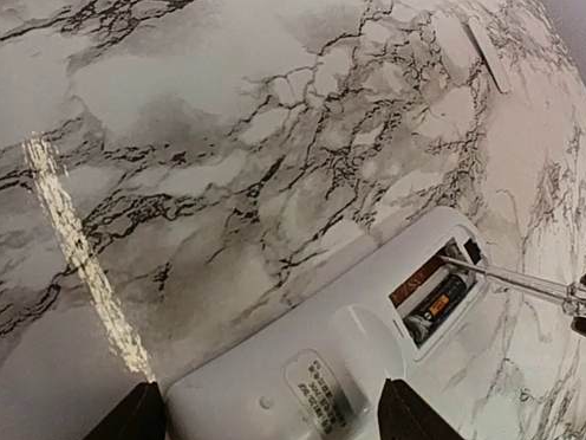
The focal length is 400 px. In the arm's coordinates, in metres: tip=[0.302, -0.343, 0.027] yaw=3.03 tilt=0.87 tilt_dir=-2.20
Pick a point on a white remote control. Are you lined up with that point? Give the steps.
White remote control: pixel (295, 379)
Spot straight below the gripper: (271, 404)
Error right in the image ≈ 0.005 m
Error up in the image ≈ 0.007 m
Image right, in the arm's axes = (cos(yaw), sin(yaw)) = (cos(3.03), sin(3.03)) = (-0.994, 0.111)
Image up, in the arm's axes = (-sin(yaw), cos(yaw)) = (-0.111, -0.994)
Move = error right × image right + error up × image up = 0.005 × (-0.994, 0.111) + 0.007 × (-0.111, -0.994) = (-0.006, -0.006) m
Target = tip + move = (0.302, -0.343) + (-0.006, -0.006) = (0.296, -0.349) m
Distance to move = √((-0.006)² + (-0.006)²) = 0.008 m
Lined up (within 0.02 m)? 0.008 < 0.02, so yes
